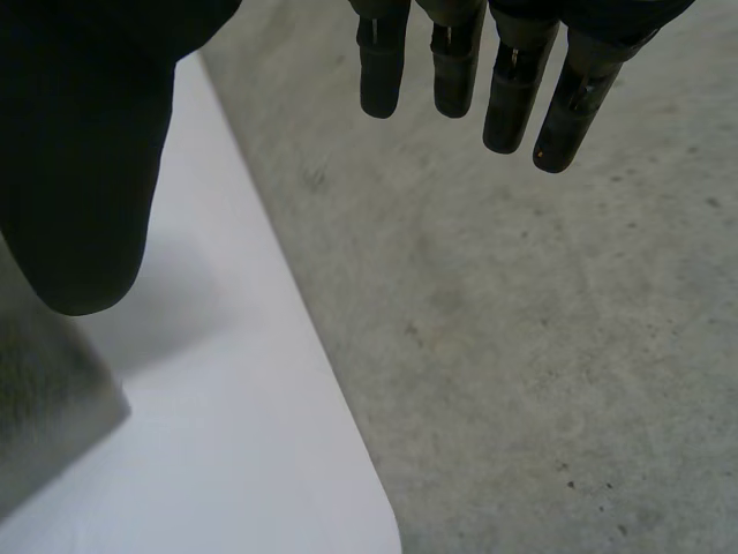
distance between the grey carpeted floor @ (554,345) and pixel (211,202) (centimeters): 38.9
depth at pixel (717,226) (centimeters): 45.9
viewer distance to pixel (376,234) (centimeters): 52.3
far object pixel (59,524) vs pixel (416,252): pixel (416,252)
the grey carpeted floor @ (554,345) depth from viewpoint (centimeters): 50.2
